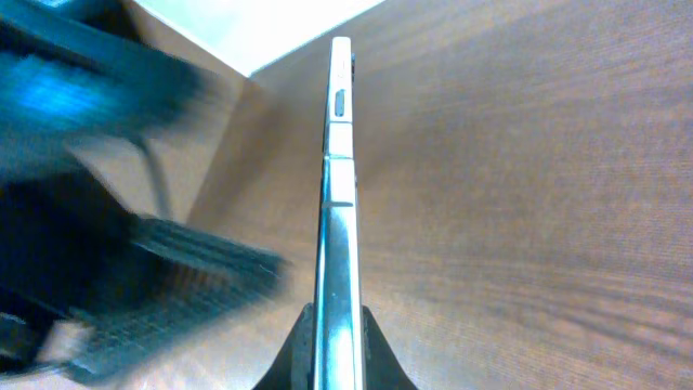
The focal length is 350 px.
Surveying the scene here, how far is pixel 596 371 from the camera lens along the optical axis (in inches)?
7.70

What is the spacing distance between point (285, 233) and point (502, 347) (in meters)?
0.318

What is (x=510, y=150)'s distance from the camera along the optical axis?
0.291 m

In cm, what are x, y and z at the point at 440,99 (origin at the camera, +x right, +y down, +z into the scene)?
(10.3, -10.2, 37.6)

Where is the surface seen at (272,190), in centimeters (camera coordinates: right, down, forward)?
(-11.5, -0.7, 56.6)

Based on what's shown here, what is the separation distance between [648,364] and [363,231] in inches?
9.61

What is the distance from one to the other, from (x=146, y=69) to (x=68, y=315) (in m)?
0.109

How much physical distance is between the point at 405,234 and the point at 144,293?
0.241 metres

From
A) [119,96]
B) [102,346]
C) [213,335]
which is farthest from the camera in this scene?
[213,335]

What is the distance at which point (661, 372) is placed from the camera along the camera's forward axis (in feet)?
0.584

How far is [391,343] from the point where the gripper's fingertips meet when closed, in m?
0.225

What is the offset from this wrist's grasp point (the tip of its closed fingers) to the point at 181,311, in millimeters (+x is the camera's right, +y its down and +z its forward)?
(-57, 7, 29)

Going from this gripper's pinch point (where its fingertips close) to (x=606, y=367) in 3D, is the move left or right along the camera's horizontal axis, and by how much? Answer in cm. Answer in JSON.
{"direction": "right", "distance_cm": 14.6}

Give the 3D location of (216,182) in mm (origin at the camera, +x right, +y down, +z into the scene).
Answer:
(-281, -26, 773)

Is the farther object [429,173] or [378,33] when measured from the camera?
[378,33]

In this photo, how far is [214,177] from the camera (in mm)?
792

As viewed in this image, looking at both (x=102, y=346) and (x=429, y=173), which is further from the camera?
(x=429, y=173)

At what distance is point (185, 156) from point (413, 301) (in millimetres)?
692

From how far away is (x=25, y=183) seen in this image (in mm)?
111

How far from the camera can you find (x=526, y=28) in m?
0.331

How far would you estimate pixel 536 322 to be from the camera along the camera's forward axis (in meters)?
0.226

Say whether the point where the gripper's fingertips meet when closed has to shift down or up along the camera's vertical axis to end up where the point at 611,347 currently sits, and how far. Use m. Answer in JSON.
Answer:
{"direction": "down", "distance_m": 0.051}

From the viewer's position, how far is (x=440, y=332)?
0.270 meters

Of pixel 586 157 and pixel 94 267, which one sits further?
pixel 586 157

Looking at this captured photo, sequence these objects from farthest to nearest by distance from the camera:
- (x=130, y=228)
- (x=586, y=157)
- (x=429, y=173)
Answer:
(x=429, y=173) → (x=586, y=157) → (x=130, y=228)

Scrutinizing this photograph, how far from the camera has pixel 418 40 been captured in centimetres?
44.8

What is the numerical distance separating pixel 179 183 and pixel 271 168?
0.326m
